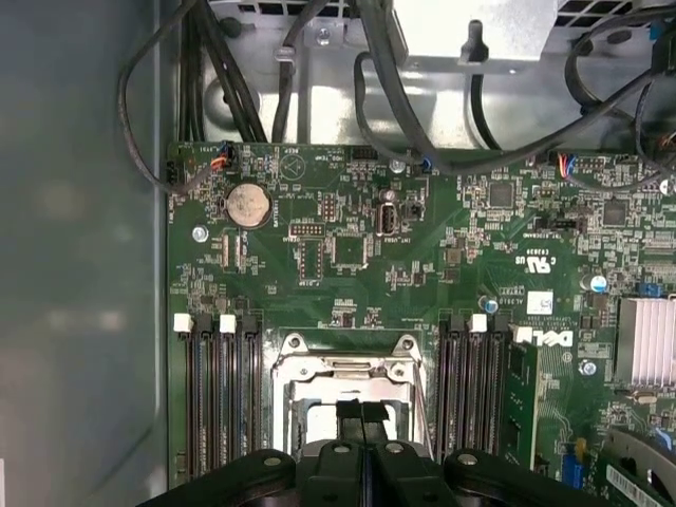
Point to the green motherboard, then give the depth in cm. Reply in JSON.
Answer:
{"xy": [349, 254], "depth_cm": 20.8}

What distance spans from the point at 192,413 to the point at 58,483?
0.270 ft

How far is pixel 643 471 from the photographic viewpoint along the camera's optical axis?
17.1cm

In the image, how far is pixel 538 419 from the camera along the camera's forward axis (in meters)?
0.216

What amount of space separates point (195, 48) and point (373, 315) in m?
0.164

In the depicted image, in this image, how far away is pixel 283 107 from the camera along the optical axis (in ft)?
0.705

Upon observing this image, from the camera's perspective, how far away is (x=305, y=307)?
20.9cm

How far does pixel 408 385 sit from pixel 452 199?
3.75 inches

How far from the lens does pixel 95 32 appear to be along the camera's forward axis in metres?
0.143

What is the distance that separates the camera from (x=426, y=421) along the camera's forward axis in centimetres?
21.2

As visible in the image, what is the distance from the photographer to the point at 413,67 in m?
0.130

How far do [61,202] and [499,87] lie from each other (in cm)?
20.6

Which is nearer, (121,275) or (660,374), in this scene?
(121,275)

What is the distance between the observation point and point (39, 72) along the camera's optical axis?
0.116m

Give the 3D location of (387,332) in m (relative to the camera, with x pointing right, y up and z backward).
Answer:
(0.025, -0.037, -0.211)

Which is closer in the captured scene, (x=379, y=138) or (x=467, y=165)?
(x=467, y=165)

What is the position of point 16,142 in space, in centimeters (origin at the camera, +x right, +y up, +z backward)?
(-8.4, 3.0, -10.8)

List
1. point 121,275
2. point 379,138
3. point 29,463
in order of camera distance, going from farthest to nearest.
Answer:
point 379,138 → point 121,275 → point 29,463
